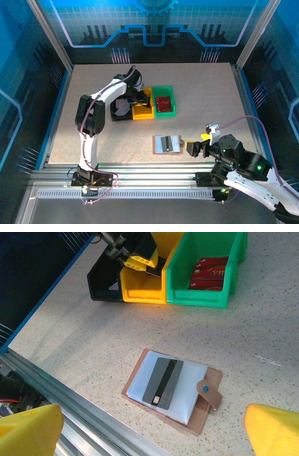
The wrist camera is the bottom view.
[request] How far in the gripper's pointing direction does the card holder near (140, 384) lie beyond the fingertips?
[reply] approx. 202 millimeters
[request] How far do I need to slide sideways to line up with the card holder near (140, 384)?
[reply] left 20 millimeters
